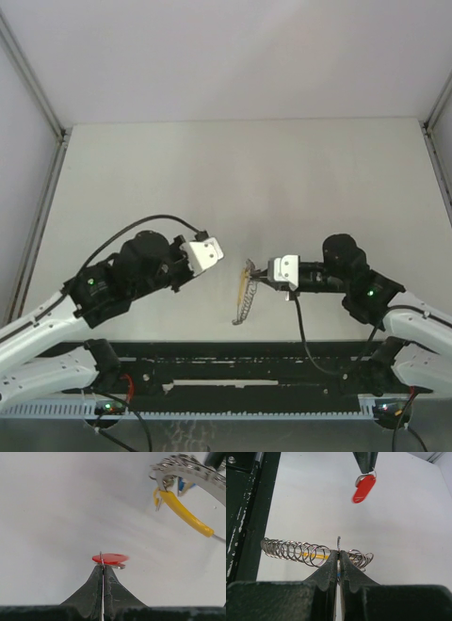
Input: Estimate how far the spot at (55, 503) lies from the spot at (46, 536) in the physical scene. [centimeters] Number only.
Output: 6.9
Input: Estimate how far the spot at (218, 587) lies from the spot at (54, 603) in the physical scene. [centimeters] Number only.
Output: 27.8
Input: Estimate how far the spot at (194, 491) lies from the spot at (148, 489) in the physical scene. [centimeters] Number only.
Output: 7.3
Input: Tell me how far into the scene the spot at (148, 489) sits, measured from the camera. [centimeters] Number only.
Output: 34.2
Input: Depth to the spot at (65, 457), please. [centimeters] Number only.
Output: 41.1
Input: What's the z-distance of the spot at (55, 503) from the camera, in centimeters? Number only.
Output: 40.2
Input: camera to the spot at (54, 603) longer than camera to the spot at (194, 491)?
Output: yes
